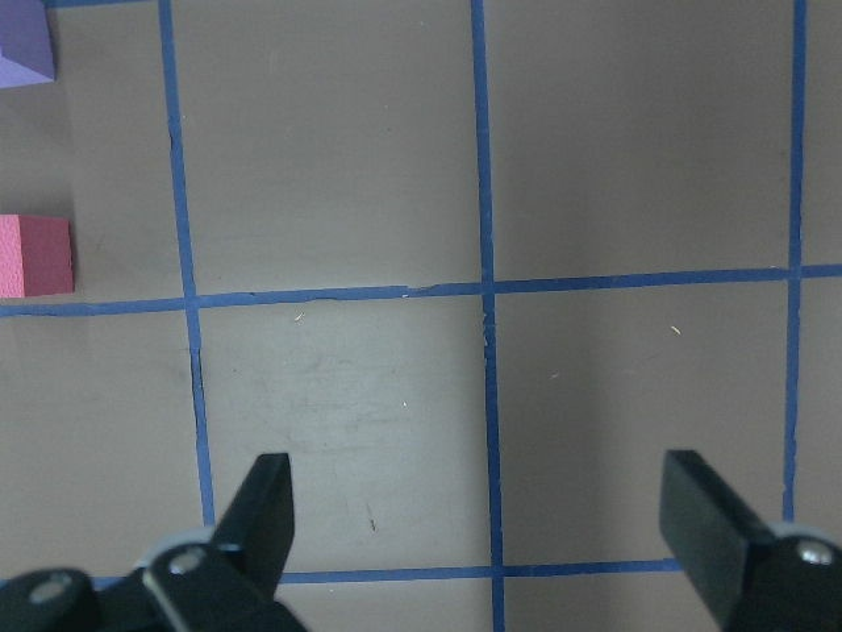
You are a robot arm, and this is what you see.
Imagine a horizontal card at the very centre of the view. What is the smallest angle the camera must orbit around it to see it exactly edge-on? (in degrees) 83°
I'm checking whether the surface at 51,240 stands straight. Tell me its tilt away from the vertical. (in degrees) 2°
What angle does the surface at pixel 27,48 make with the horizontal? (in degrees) 88°
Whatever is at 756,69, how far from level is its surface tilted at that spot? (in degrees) 0°
